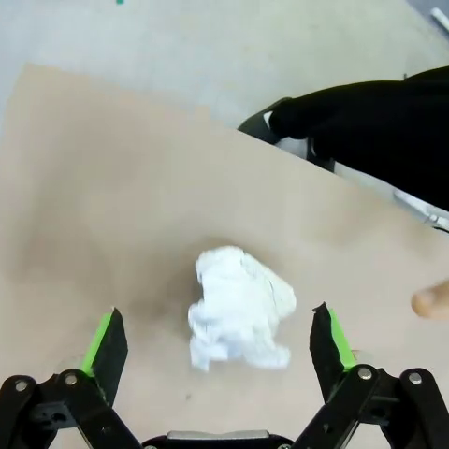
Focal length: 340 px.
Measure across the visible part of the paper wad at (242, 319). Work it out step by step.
Real size ≈ 5.0 cm
Edge pixels: (242, 250), (242, 359)
Size in pixels = 359 − 250 = 109 px
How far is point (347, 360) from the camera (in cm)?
10.8
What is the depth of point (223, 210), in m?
0.164
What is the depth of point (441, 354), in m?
0.251
